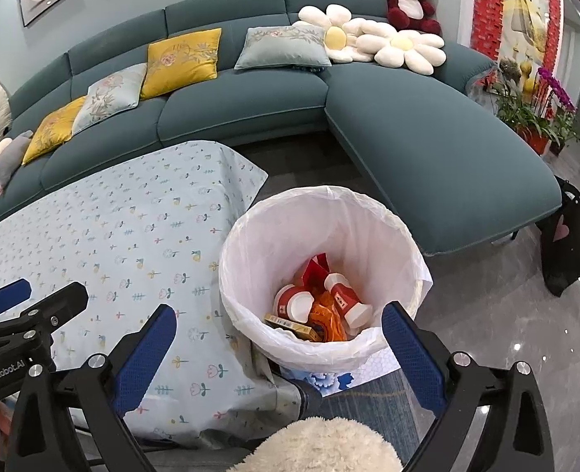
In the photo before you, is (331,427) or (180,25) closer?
(331,427)

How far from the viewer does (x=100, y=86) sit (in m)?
0.869

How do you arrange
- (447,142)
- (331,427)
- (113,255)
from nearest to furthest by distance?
(331,427)
(113,255)
(447,142)

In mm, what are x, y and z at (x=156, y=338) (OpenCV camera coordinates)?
(-56, 43, 91)

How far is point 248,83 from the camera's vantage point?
2.884ft

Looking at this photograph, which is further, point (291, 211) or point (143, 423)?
point (291, 211)

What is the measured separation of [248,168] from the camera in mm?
611

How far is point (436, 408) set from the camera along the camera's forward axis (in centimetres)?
6.1

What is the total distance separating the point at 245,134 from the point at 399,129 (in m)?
0.599

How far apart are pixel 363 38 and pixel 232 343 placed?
1478mm

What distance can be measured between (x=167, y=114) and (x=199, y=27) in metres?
0.710

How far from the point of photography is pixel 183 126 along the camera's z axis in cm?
84.4

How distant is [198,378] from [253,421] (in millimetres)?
124

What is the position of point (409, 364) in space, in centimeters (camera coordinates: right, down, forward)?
(4.9, 5.1, 8.6)

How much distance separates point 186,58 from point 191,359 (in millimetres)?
1222

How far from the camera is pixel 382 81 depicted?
2.747 feet

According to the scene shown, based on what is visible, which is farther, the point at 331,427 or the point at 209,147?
the point at 209,147

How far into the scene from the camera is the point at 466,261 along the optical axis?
2.577 ft

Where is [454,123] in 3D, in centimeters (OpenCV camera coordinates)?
(51.6, -34.7, 62.3)

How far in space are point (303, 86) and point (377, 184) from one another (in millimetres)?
546

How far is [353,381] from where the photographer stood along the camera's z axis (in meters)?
0.418

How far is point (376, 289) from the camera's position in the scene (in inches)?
15.60

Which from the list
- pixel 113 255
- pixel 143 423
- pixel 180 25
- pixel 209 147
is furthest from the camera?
pixel 180 25
